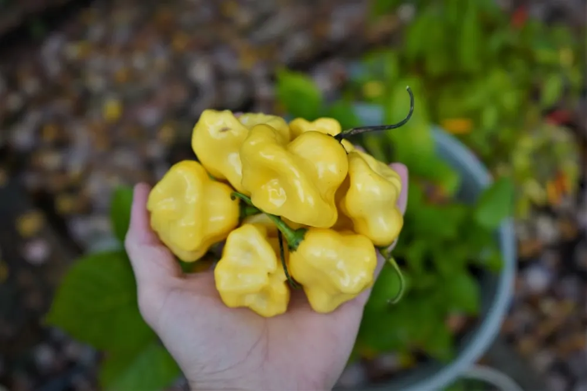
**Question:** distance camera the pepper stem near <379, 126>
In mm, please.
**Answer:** Roughly 354 mm from the viewpoint.

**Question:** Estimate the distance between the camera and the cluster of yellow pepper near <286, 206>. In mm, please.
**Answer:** Close to 349 mm.

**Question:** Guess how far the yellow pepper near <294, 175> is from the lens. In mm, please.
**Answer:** Around 343 mm.

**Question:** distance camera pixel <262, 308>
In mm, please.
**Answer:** Roughly 385 mm.

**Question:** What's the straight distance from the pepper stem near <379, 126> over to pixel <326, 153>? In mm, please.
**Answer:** Around 27 mm.

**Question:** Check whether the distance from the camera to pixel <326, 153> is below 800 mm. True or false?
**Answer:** True.

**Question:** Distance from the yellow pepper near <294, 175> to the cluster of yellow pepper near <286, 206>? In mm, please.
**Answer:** Somewhere around 15 mm.

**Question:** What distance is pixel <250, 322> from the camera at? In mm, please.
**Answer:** It's roughly 383 mm from the lens.

